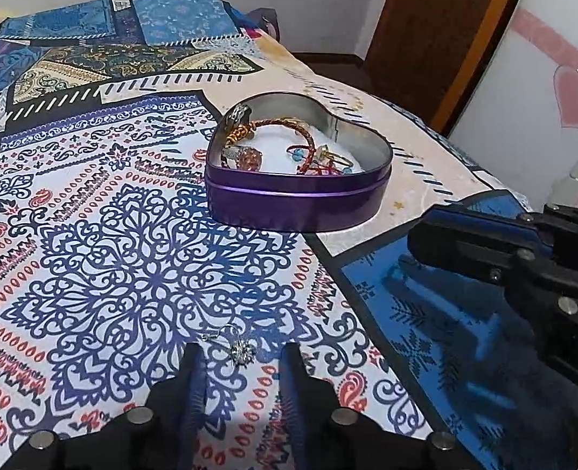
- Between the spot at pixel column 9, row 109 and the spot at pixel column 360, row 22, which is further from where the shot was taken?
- the spot at pixel column 360, row 22
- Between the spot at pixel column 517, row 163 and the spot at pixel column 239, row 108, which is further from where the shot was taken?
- the spot at pixel column 517, row 163
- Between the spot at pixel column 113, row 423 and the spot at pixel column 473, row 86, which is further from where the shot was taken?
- the spot at pixel column 473, row 86
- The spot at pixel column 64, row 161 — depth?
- 18.0 centimeters
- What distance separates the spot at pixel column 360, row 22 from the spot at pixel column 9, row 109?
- 222.1 centimeters
